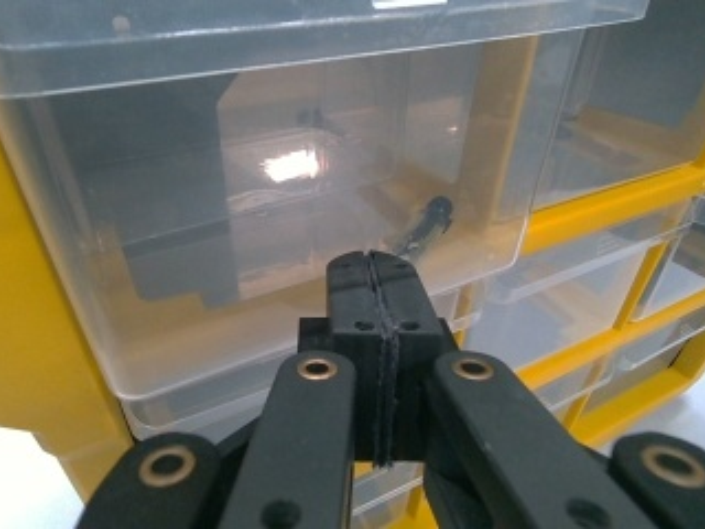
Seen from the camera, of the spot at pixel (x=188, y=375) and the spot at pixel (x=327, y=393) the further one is the spot at pixel (x=188, y=375).
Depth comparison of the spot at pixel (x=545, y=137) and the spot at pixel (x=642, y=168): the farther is the spot at pixel (x=642, y=168).
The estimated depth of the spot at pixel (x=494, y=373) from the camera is 2.9in.
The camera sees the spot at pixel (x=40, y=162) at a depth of 3.0in.
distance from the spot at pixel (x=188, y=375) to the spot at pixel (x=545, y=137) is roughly 4.7in
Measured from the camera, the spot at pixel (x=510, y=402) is 2.6in away.
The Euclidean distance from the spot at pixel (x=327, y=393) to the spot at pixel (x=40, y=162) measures 2.4in.
